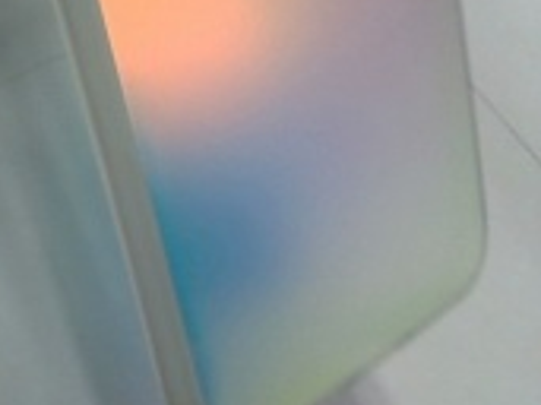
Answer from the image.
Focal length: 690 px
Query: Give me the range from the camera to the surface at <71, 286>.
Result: Close to 0.237 meters.
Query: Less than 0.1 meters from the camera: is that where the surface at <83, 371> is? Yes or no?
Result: No.
